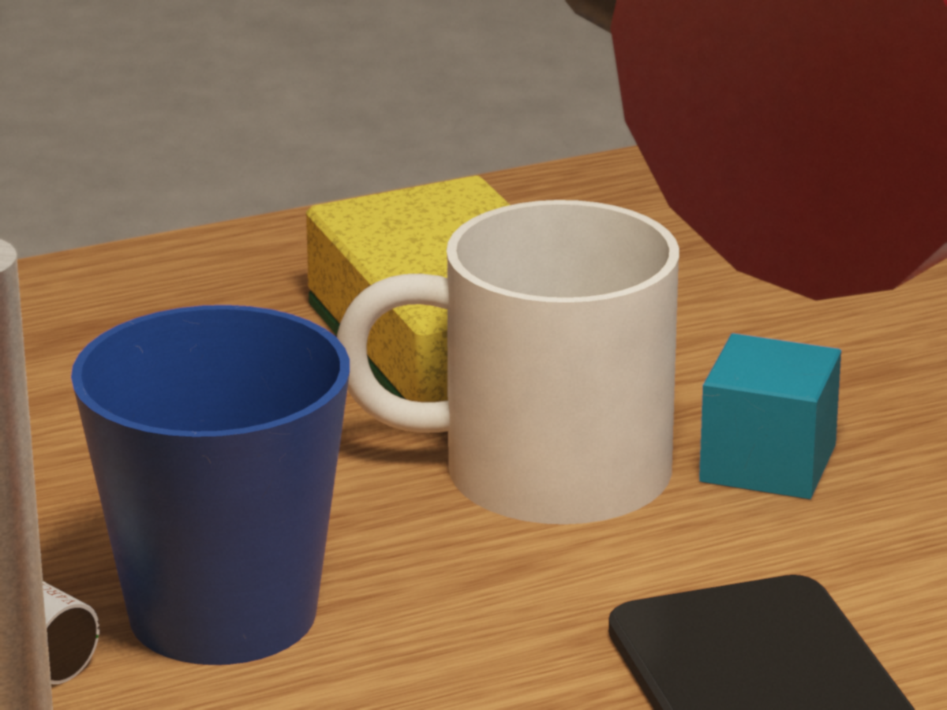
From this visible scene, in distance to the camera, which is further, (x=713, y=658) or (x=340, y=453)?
(x=340, y=453)

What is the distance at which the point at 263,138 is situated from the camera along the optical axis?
2773mm

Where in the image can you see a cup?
(215,496)

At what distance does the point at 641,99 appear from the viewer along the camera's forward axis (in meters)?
0.515

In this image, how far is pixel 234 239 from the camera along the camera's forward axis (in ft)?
3.936

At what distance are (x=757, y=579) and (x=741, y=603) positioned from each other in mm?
15

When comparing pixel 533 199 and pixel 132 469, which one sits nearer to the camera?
pixel 132 469

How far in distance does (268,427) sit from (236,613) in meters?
0.068

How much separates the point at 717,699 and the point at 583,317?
0.448ft

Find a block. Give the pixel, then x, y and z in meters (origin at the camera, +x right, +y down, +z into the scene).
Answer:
[769,416], at (0.097, 0.020, 1.014)

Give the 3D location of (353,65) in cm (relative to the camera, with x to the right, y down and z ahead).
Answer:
(-11.2, -27.2, 292.0)

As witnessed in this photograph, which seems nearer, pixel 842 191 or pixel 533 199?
pixel 842 191

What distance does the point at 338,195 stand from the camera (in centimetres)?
266.7

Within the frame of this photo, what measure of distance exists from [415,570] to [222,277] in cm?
22.2

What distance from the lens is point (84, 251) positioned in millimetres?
1191

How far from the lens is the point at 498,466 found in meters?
1.008

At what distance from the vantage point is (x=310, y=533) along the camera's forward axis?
0.928 metres

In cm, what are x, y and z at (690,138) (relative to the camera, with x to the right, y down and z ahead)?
(3.6, -3.6, 51.1)

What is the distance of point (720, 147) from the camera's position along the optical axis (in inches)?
19.97
